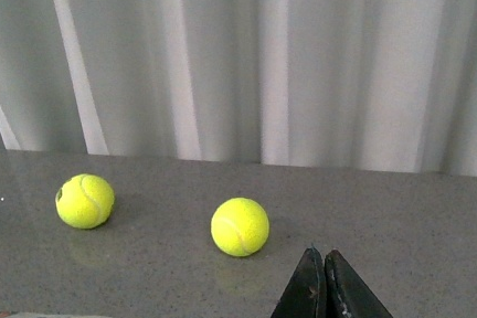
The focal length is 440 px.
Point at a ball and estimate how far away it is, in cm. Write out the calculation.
Location: (240, 221)
Endpoints: (240, 198), (240, 256)
Size in the image = 256 − 198 = 58 px
True size ≈ 6.7 cm
Depth = focal length × true size / size in the image = 440 × 6.7 / 58 = 50.8 cm
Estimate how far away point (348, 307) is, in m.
0.078
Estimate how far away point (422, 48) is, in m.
0.595
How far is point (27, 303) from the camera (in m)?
0.461
